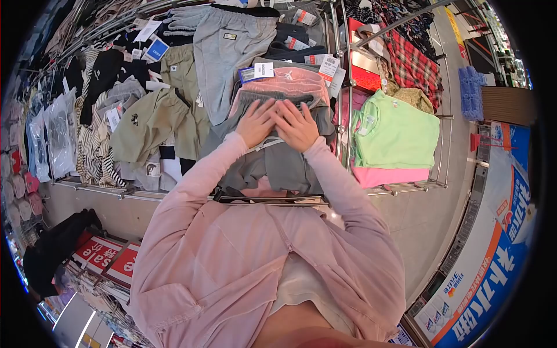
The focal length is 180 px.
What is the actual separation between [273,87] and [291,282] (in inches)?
18.03

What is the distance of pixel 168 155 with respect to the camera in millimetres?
574

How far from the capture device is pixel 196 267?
18.5 centimetres

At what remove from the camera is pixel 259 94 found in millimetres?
461

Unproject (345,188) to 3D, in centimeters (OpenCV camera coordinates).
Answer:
(17.7, 5.9, 38.8)

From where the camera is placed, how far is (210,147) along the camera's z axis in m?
0.576

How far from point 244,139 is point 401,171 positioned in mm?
692

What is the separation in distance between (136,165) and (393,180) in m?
1.053

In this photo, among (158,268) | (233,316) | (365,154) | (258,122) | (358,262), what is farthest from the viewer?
(365,154)

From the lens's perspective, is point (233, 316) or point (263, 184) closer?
point (233, 316)

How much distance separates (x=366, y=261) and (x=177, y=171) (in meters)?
0.621

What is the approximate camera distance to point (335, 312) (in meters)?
0.141

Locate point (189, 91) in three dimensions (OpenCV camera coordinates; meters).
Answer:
(-0.258, -0.233, 0.501)

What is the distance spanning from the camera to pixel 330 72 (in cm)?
43.7

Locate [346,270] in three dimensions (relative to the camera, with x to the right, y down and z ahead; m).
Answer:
(0.114, 0.158, 0.211)

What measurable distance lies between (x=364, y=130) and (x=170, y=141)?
0.698 meters

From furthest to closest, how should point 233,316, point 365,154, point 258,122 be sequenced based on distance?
point 365,154
point 258,122
point 233,316

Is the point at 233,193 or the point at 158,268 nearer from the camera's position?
the point at 158,268

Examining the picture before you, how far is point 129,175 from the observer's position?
0.513m

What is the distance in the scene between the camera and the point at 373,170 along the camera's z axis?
60.8 cm

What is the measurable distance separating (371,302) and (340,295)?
2.12 inches

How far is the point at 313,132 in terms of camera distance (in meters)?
0.431

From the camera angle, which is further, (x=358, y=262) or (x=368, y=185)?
(x=368, y=185)
